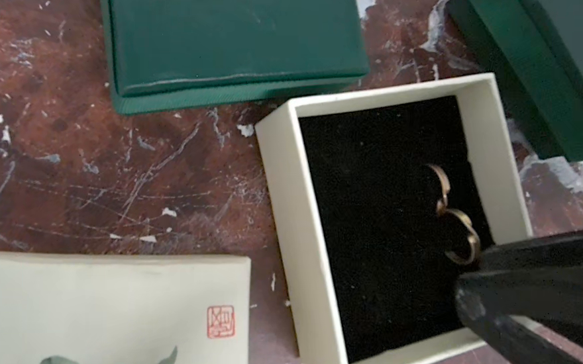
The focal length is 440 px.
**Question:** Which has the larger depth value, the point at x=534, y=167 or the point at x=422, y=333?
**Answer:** The point at x=534, y=167

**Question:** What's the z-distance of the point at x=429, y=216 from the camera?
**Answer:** Approximately 0.179m

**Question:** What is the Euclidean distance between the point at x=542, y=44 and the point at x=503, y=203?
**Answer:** Approximately 0.062m

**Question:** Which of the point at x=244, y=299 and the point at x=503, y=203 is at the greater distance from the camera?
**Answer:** The point at x=503, y=203

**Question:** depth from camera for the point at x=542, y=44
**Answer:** Approximately 0.194m

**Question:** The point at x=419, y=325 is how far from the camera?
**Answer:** Approximately 0.171m

